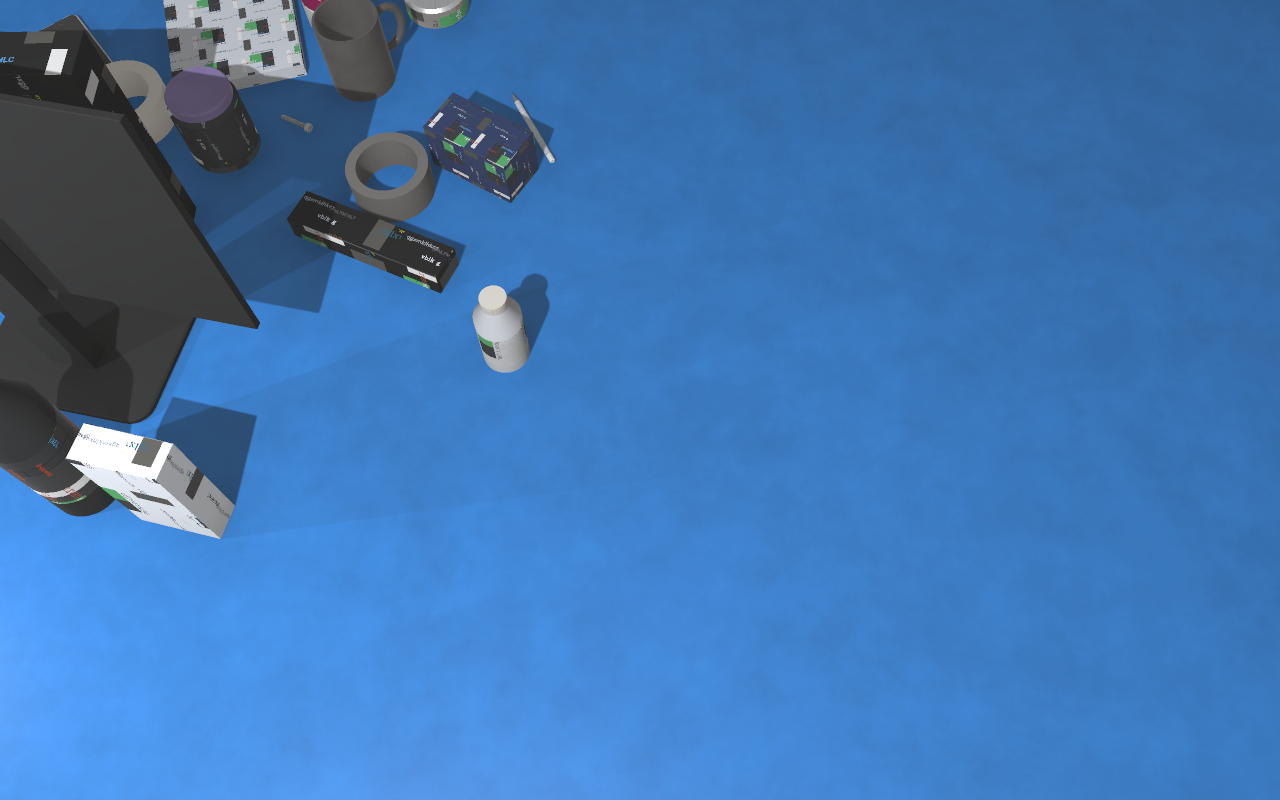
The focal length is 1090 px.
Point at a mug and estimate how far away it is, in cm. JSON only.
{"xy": [362, 56], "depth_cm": 137.0}
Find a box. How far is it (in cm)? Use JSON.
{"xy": [373, 241], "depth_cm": 129.8}
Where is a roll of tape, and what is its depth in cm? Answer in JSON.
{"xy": [382, 157], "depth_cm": 137.3}
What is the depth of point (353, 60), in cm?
137.0
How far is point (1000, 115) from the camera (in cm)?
141.4
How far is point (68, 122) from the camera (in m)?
0.85
